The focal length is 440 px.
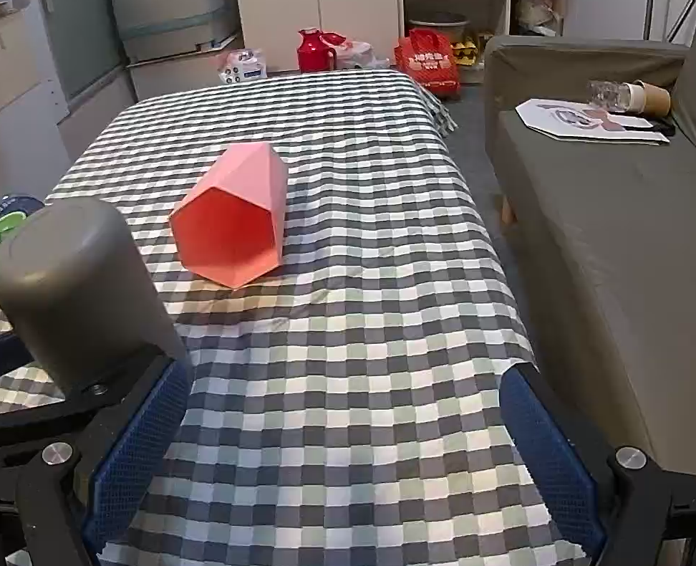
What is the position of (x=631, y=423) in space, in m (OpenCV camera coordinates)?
(0.300, 0.157, 0.385)

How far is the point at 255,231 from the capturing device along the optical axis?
0.243 meters

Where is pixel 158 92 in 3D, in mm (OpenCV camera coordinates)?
(-894, -879, 1799)

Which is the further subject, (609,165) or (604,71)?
(604,71)

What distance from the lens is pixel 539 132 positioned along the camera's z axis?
798 millimetres

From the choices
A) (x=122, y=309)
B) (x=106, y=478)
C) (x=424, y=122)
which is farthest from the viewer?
(x=424, y=122)

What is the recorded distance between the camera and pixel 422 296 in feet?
0.800

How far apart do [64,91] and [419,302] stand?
1759 mm

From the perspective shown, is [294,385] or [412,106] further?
[412,106]

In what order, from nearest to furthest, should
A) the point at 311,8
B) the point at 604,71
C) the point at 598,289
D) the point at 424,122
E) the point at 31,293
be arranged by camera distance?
the point at 31,293 → the point at 424,122 → the point at 598,289 → the point at 604,71 → the point at 311,8

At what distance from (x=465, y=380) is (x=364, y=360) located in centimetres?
5.1

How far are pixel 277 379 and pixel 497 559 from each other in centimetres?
13.3

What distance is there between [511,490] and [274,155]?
0.249m

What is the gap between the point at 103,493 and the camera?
0.065 meters

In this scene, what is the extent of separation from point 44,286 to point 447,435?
0.173m

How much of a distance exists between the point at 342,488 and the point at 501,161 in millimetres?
900

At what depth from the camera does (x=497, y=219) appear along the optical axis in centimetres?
109.4

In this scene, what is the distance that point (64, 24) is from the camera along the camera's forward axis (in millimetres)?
1254

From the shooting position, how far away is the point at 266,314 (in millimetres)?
245

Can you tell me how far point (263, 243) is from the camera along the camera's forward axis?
24.9 centimetres

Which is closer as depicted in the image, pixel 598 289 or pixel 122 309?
pixel 122 309

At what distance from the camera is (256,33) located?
1679 mm

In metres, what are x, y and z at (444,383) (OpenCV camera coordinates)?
(0.045, 0.048, 0.203)
